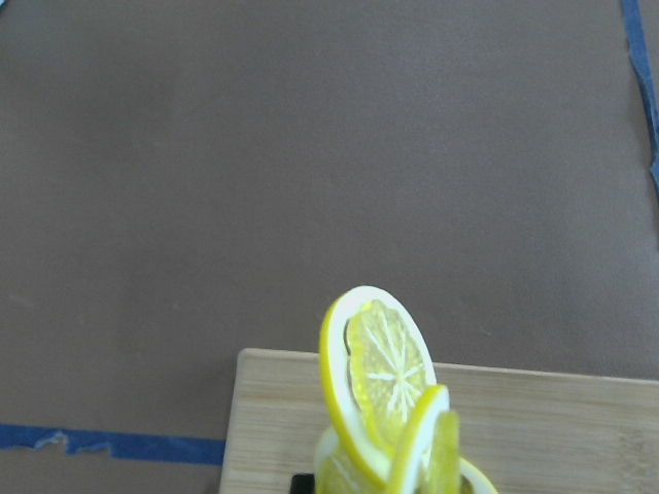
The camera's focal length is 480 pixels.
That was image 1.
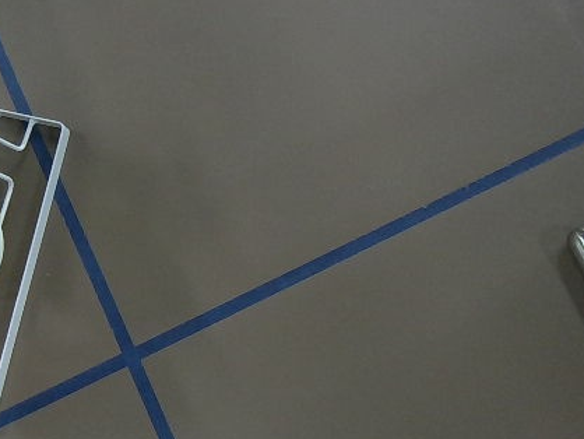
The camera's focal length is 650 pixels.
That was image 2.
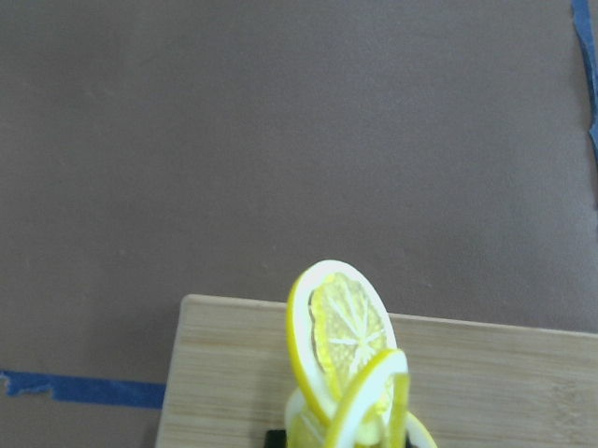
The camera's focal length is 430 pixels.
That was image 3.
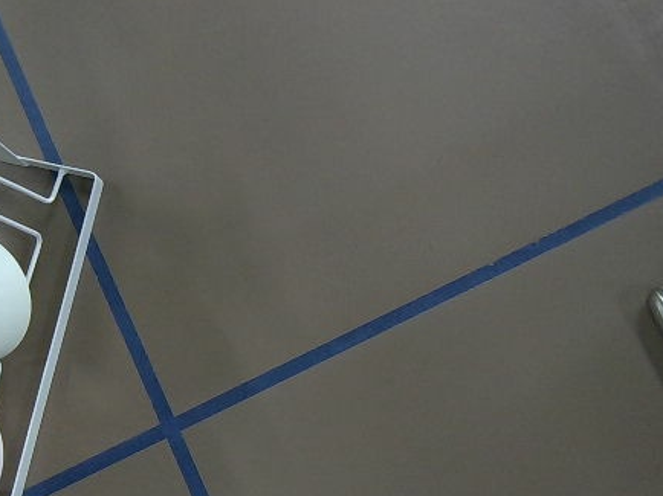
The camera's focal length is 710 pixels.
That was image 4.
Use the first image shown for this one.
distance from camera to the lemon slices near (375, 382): 15 cm.
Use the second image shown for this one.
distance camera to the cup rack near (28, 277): 46 cm.
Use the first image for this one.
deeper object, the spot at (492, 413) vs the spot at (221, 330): The spot at (221, 330).
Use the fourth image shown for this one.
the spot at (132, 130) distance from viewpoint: 49 cm.
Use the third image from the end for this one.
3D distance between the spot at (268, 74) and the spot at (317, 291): 17 cm.
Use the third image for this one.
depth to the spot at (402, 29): 24 cm.
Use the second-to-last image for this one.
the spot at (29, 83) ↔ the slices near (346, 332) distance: 20 cm.
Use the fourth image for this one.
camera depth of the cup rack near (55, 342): 46 cm.
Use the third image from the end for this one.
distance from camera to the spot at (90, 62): 49 cm.
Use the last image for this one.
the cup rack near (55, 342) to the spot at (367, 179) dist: 23 cm.
